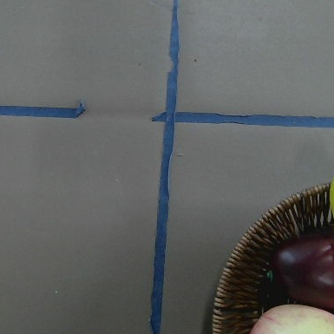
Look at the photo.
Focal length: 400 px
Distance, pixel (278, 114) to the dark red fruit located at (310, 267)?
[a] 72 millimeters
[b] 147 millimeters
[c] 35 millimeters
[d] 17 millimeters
b
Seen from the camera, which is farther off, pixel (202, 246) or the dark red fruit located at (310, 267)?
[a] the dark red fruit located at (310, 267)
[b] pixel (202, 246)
b
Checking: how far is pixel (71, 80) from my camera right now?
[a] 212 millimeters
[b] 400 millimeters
b
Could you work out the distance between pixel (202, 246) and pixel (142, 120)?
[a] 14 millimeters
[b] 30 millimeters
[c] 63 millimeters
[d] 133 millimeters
d
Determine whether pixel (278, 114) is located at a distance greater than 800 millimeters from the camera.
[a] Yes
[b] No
b
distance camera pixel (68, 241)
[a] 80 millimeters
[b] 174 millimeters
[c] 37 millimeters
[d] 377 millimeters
d
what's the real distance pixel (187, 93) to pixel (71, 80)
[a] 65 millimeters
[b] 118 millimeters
b
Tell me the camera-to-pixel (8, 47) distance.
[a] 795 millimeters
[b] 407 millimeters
b
